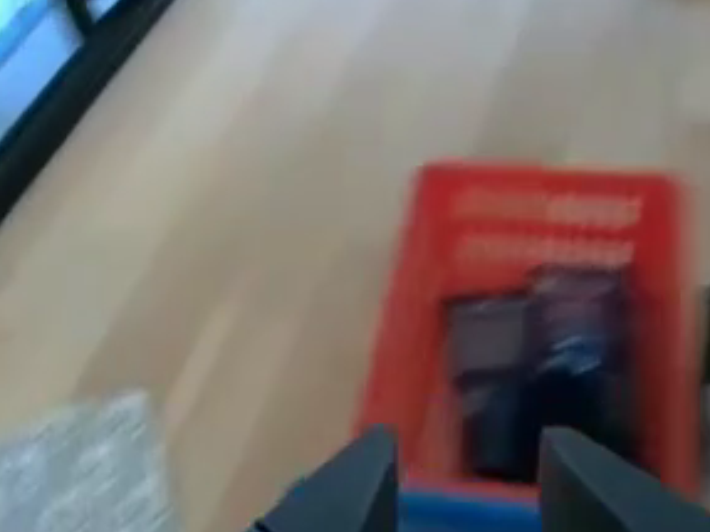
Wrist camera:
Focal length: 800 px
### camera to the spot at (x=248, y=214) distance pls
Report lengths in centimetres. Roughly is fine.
43

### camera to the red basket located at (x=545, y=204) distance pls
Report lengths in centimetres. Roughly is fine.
35

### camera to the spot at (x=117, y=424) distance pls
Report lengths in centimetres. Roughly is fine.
36

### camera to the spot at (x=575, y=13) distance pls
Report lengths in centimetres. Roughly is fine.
51

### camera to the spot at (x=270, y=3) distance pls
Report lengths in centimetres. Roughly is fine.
56

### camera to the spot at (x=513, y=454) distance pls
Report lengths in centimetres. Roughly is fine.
29

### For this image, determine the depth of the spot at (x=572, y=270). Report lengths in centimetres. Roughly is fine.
35

